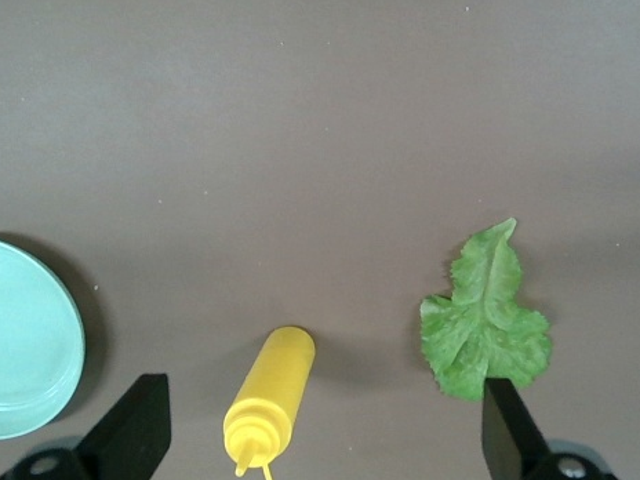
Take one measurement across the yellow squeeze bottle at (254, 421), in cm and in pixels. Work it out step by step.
True size ≈ 4.6 cm
Edges: (225, 418), (292, 425)
Apparent size = √((292 - 225)² + (425 - 418)²) = 67 px
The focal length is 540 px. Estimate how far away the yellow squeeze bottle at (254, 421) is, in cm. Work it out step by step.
Distance from the camera = focal length × true size / apparent size = 540 × 4.6 / 67 = 37.1 cm
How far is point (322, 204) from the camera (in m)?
0.475
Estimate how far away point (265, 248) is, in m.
0.484
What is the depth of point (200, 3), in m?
0.451
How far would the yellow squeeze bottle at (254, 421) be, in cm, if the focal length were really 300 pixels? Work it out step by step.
Distance from the camera = focal length × true size / apparent size = 300 × 4.6 / 67 = 20.6 cm
